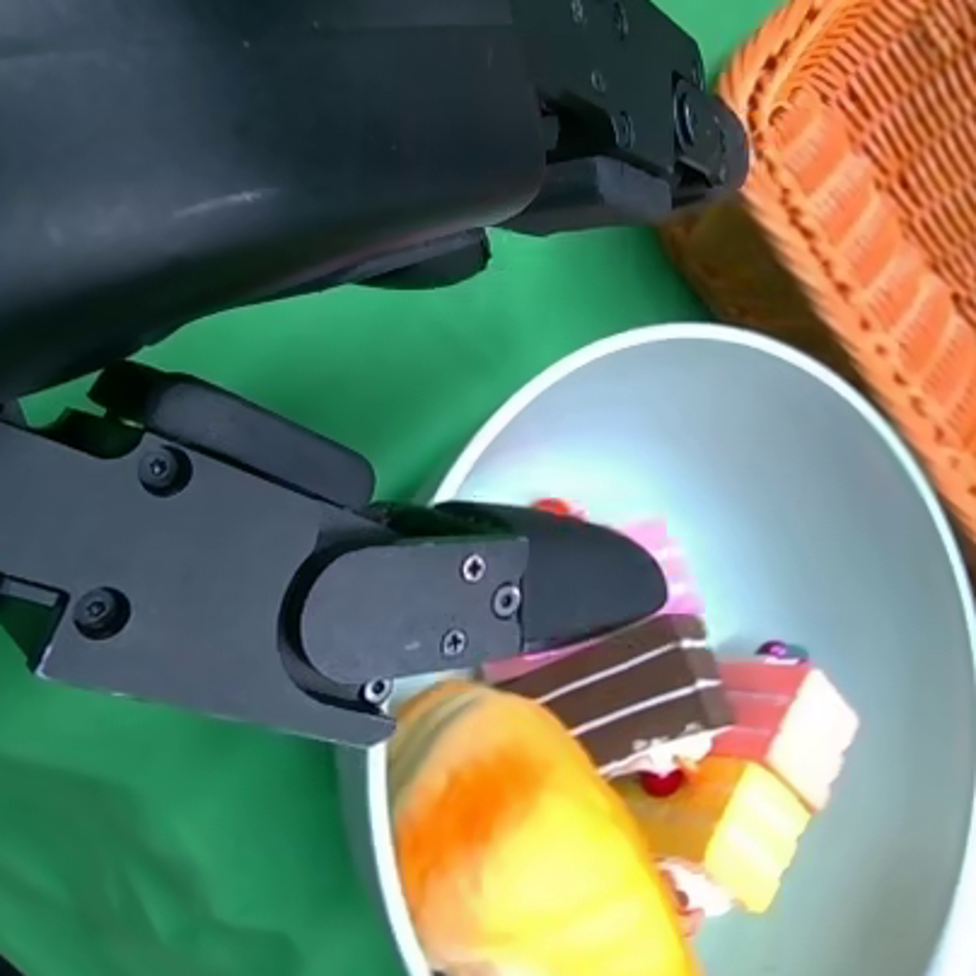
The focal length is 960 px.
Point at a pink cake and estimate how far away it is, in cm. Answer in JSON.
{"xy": [796, 725], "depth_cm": 26.9}
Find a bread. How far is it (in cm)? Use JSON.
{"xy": [537, 895], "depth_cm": 18.2}
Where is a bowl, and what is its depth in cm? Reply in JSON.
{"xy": [713, 433], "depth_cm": 29.6}
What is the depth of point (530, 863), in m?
0.18
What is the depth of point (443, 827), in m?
0.19
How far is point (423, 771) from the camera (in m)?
0.20
